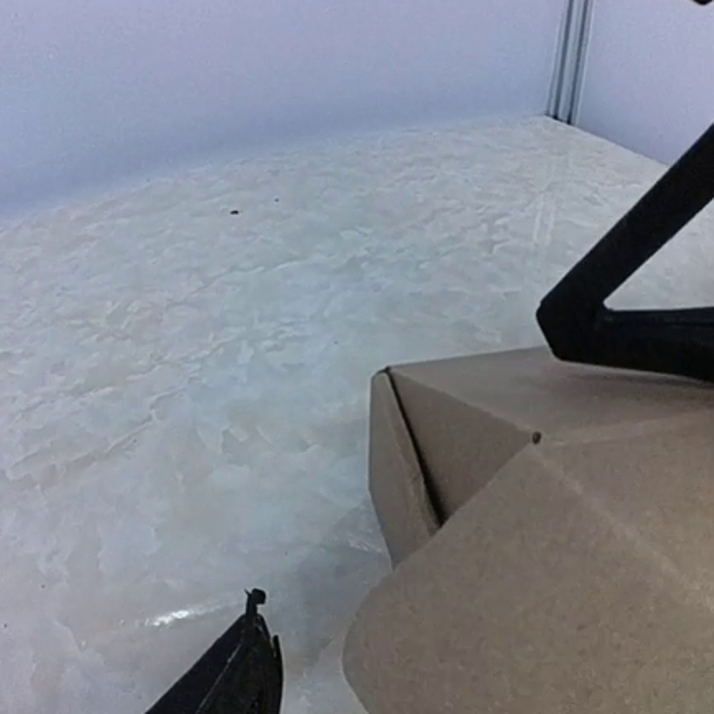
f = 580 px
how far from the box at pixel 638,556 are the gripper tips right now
4.4 centimetres from the fingertips.
